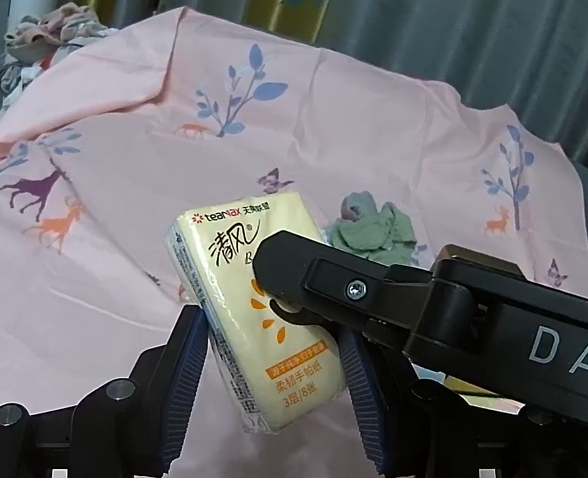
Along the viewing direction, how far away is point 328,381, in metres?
0.119 m
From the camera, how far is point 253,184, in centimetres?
58.4 cm
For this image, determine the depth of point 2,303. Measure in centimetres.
27.1 cm
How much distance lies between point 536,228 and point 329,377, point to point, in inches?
29.0 in
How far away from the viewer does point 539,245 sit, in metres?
0.668 m
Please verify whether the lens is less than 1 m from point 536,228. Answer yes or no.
yes
